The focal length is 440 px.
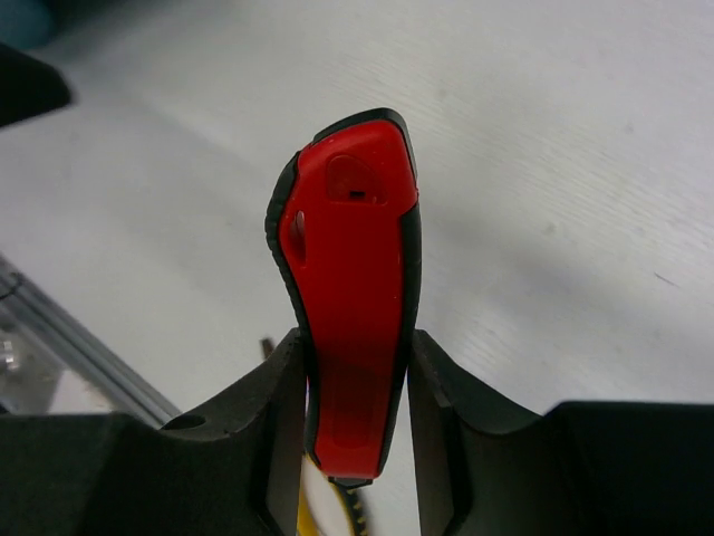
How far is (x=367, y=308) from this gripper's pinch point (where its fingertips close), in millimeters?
32

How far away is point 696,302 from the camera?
222 mm

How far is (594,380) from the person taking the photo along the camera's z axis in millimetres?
244

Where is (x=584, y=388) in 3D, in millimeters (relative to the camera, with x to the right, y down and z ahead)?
(125, 66, 246)

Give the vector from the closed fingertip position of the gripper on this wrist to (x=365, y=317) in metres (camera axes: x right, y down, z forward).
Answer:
(0.003, -0.010, -0.027)

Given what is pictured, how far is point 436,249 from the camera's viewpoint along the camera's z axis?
0.27 m

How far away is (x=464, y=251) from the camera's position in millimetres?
263

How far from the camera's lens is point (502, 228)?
0.25 metres

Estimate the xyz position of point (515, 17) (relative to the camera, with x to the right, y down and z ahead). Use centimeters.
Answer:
(8.5, -14.1, 24.1)

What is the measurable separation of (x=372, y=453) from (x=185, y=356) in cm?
24.9

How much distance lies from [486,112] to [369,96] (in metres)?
0.07

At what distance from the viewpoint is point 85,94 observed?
0.37 m

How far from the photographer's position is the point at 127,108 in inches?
13.83

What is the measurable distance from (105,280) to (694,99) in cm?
43.2

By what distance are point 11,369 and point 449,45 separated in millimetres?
479

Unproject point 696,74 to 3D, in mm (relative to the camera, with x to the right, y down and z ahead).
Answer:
(164, -97, 214)

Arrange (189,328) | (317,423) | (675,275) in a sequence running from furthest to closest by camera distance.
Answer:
(189,328), (675,275), (317,423)

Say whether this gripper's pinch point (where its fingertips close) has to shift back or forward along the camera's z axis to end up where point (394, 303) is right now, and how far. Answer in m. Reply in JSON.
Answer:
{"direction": "back", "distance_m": 0.030}

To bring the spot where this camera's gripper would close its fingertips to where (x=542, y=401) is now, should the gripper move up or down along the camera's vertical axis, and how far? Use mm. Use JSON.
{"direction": "down", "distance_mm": 53}

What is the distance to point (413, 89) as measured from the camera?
0.871ft

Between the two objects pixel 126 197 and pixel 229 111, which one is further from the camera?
pixel 126 197

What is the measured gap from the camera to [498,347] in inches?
10.30

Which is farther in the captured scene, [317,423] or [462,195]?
[462,195]

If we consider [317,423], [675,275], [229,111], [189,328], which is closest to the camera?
[317,423]

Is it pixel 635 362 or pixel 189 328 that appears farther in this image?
pixel 189 328

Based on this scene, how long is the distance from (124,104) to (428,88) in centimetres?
25.1

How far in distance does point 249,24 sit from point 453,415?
315 mm
